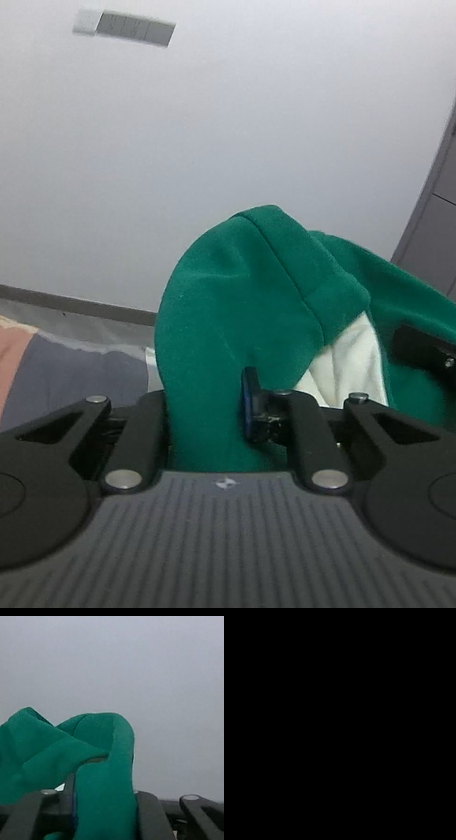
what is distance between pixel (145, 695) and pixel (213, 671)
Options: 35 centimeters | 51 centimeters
35 centimeters
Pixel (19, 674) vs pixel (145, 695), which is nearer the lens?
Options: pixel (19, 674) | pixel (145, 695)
pixel (145, 695)
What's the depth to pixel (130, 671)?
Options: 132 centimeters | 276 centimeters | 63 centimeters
132 centimeters
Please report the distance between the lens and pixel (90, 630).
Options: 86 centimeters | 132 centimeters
132 centimeters
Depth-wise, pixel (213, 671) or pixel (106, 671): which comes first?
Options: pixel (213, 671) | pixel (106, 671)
pixel (213, 671)
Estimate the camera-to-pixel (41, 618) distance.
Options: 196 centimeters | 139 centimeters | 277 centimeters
139 centimeters
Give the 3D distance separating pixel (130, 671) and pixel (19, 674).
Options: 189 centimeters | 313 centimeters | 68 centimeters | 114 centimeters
68 centimeters
